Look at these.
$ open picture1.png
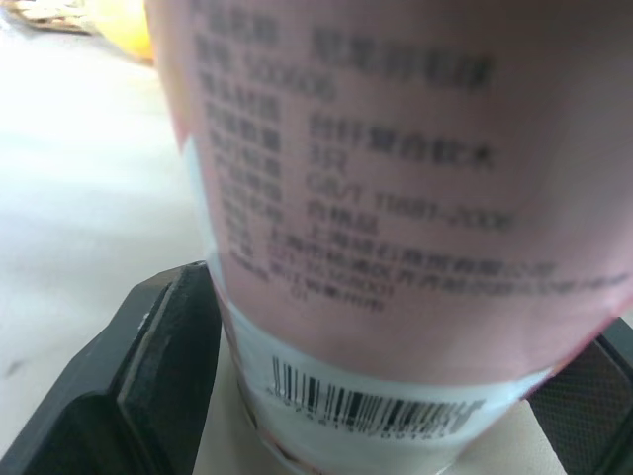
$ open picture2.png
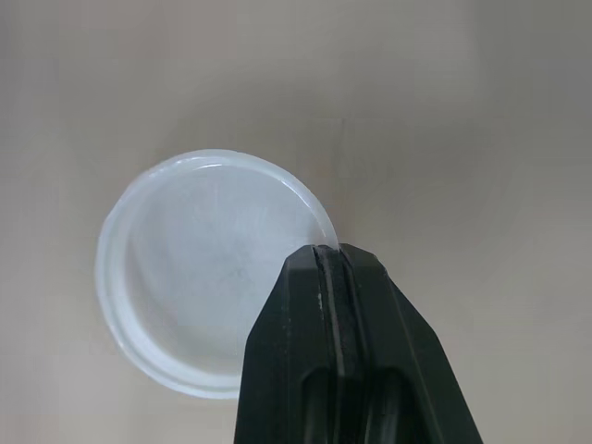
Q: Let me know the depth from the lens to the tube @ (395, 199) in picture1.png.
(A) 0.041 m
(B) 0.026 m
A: A
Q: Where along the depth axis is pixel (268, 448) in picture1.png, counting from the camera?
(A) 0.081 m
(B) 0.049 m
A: A
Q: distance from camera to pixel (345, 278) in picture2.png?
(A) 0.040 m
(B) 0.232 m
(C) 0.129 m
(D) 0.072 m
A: D
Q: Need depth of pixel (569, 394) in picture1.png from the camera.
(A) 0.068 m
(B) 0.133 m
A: A
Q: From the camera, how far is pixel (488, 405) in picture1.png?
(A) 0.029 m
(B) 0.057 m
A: B
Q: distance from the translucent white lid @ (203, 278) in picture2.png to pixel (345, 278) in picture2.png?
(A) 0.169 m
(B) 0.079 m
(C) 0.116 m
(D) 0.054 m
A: D
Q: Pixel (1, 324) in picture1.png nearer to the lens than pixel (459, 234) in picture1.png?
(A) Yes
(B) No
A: B
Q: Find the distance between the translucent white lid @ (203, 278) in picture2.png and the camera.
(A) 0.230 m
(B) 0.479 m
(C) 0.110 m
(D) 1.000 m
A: C
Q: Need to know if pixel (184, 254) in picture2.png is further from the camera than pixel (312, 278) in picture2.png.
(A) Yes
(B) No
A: A
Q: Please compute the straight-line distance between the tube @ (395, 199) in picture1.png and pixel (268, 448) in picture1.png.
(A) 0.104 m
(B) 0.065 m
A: B
